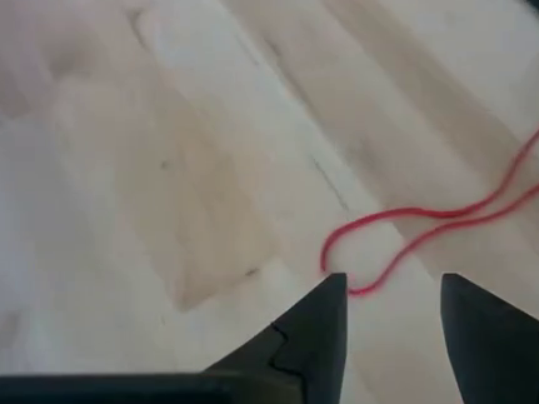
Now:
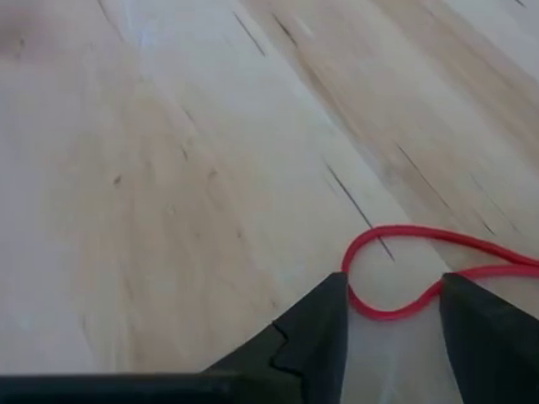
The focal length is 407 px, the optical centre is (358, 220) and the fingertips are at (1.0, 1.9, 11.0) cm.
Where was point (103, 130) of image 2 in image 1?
[150, 128]
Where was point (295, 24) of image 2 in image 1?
[280, 42]
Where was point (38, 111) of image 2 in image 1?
[104, 116]
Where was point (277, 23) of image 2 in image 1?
[265, 41]
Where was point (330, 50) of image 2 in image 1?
[308, 64]
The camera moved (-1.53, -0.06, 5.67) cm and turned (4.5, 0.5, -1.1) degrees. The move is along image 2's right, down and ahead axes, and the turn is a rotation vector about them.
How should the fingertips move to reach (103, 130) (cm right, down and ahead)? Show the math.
Match in image 1: (150, 128)
Lens distortion: small
Corrected for the turn = (150, 128) rotated by (-4.5, -0.5, 1.1) degrees = (150, 157)
Shift in x = 150 - 103 = 47 px
Pixels from centre = 150 - 358 = -208 px
Depth = (focal length · move right - pixels from centre · move ahead) / shift = (407 · (-1.53) - (-208) · 5.67) / 47 = (-622.71 - (-1179.36)) / 47 = 556.65 / 47 = 11.8 cm
Right of the camera ≈ -7.5 cm
Down from the camera ≈ -2.7 cm
From the fingertips = (right, down, depth) - fingertips = (-7.5, -2.7, 11.8) - (1.0, 1.9, 11.0) = (-8.5, -4.6, 0.8) cm
Would the fingertips close on that exact spot? no
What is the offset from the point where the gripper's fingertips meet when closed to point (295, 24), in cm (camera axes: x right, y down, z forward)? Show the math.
Match in image 1: (280, 42)
Lens distortion: small
Corrected for the turn = (280, 42) rotated by (-4.5, -0.5, 1.1) degrees = (282, 77)
Shift in y = 77 - 24 = 53 px
Pixels from centre = 77 - 220 = -143 px
Depth = (focal length · move down - pixels from centre · move ahead) / shift = (407 · (-0.06) - (-143) · 5.67) / 53 = (-24.42 - (-810.81)) / 53 = 786.39 / 53 = 14.8 cm
Right of the camera = (x - centre x) · depth / focal length = (295 - 358) · 14.8 / 407 = -2.3 cm
Down from the camera = (y - centre y) · depth / focal length = (24 - 220) · 14.8 / 407 = -7.1 cm
From the fingertips = (right, down, depth) - fingertips = (-2.3, -7.1, 14.8) - (1.0, 1.9, 11.0) = (-3.3, -9.0, 3.8) cm
Would the fingertips close on that exact spot? no
